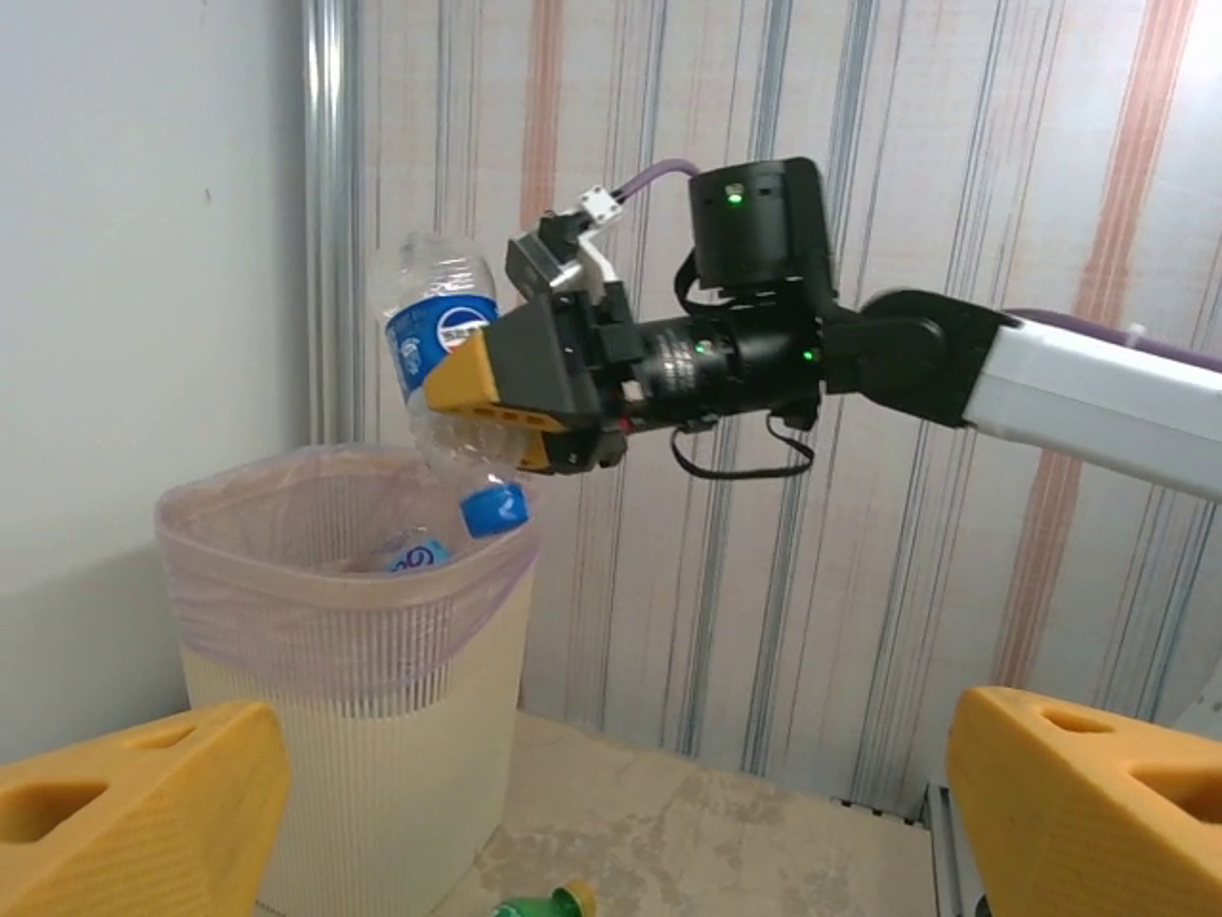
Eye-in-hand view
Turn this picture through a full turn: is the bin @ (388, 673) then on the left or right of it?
left
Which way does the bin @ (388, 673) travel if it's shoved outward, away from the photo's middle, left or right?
left
